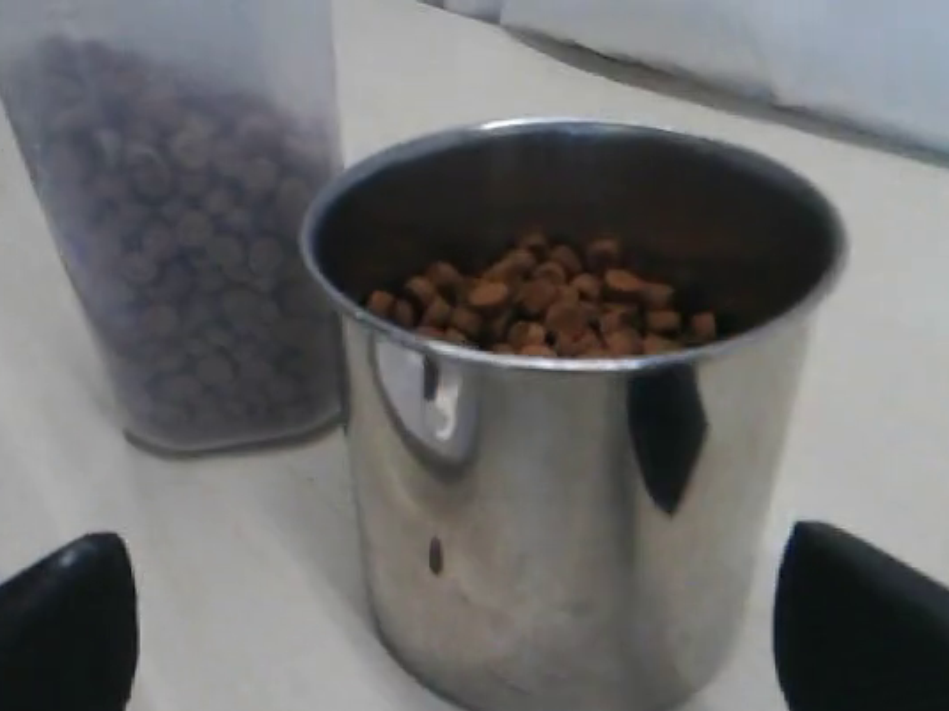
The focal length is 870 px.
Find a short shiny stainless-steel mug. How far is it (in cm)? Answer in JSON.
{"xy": [572, 515], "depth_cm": 12.4}
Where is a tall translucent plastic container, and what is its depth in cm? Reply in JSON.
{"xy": [165, 231], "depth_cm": 18.0}
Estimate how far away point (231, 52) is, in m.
0.162
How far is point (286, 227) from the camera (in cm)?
18.7
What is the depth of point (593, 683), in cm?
14.5
